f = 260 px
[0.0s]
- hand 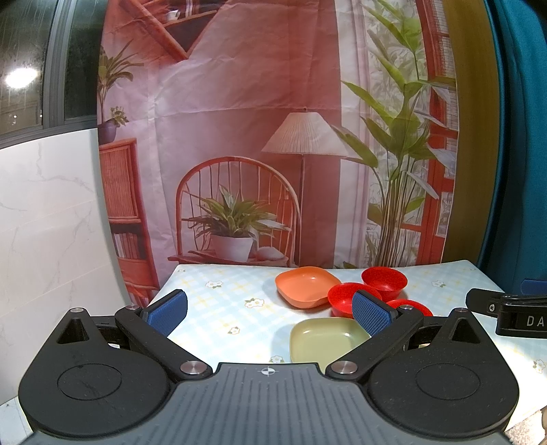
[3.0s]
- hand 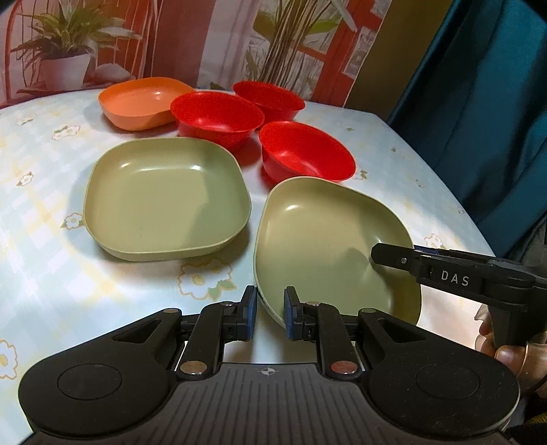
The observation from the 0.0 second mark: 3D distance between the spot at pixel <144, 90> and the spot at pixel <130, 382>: 901 millimeters
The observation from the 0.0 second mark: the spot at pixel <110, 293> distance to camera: 1044 millimeters
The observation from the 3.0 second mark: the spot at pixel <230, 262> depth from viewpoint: 219 millimeters
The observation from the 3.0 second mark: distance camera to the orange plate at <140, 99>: 337 millimeters
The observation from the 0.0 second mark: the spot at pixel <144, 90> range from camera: 687 millimeters
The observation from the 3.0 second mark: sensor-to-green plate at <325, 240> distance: 222 millimeters
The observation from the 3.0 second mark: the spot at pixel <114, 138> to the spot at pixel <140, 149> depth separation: 38 millimeters
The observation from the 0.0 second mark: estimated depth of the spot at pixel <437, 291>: 567 millimeters
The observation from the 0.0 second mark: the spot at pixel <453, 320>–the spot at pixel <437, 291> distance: 642 millimeters
